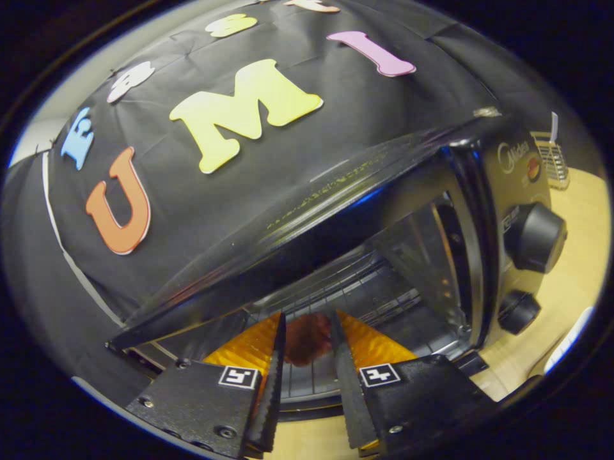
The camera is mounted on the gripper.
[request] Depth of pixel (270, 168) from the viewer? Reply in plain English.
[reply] The picture puts pixel (270, 168) at a depth of 0.43 metres.
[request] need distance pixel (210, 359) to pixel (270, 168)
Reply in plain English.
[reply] The 3D distance between pixel (210, 359) and pixel (270, 168) comes to 0.43 metres.
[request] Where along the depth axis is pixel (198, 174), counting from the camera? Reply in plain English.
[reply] The range from the camera to pixel (198, 174) is 0.43 metres.
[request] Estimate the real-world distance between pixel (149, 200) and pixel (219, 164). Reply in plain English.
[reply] From pixel (149, 200) to pixel (219, 164) it is 0.23 metres.
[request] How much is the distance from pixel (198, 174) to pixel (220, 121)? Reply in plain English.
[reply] The vector from pixel (198, 174) to pixel (220, 121) has a length of 0.16 metres.
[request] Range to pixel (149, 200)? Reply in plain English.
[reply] The distance between the lens and pixel (149, 200) is 0.43 metres.
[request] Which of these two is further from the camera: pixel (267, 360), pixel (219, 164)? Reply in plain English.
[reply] Between pixel (267, 360) and pixel (219, 164), the one lying at greater depth is pixel (219, 164).
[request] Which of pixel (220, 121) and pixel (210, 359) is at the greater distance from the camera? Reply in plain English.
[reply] When pixel (220, 121) and pixel (210, 359) are compared by camera distance, the farther is pixel (220, 121).
